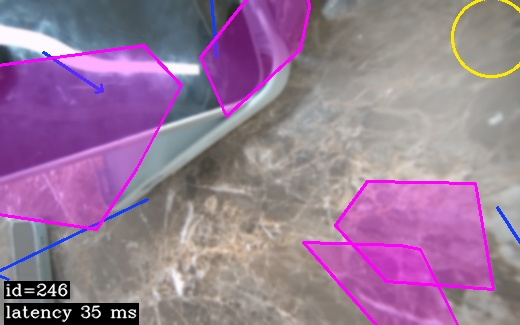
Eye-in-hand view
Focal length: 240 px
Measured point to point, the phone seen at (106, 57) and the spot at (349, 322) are 5.2 in apart.
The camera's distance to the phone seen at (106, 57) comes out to 3.7 in.
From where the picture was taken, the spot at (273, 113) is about 4.1 in away.
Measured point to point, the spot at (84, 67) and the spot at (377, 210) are 4.7 in apart.
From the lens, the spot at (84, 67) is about 3.7 in away.
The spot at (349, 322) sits 3.6 in from the camera.
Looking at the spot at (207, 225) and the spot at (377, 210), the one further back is the spot at (207, 225).
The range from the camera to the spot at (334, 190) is 3.6 in.
